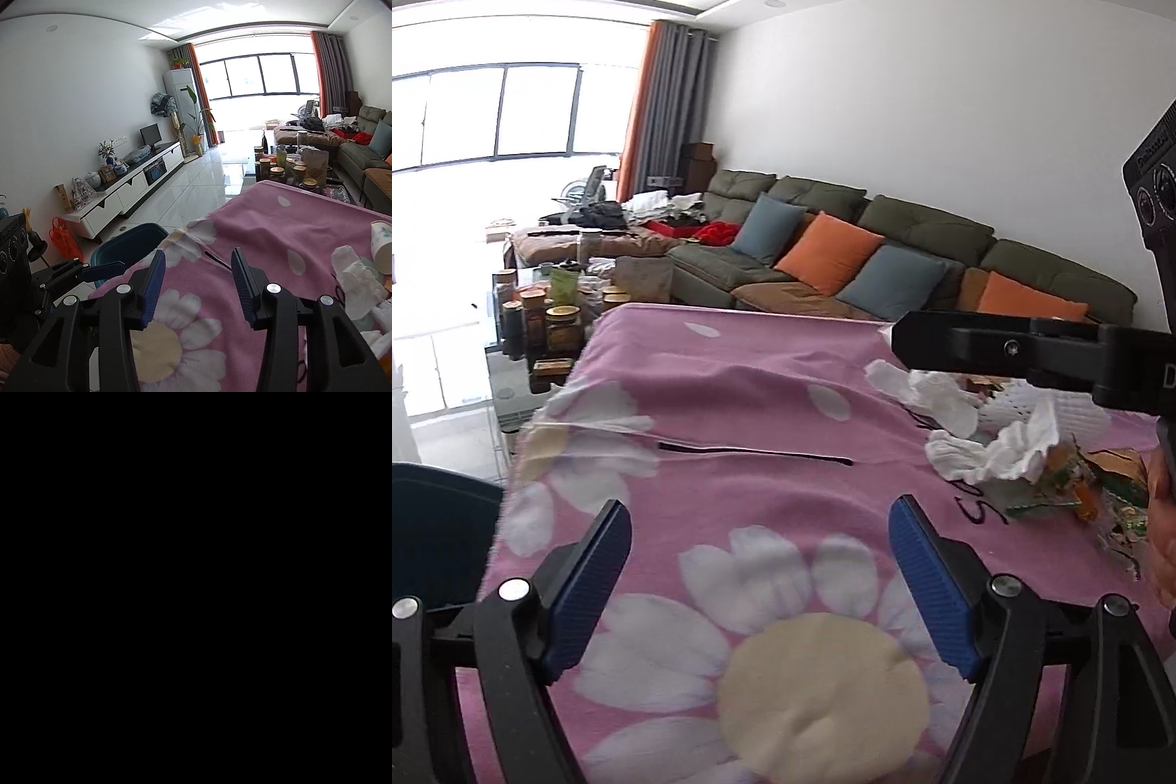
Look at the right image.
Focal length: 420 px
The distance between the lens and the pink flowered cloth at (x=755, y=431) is 10.2 in.
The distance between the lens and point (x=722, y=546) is 6.9 in.
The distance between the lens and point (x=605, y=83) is 134.3 in.
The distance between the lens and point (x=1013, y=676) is 1.9 in.
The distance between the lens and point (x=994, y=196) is 62.7 in.
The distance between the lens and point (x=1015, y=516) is 9.2 in.
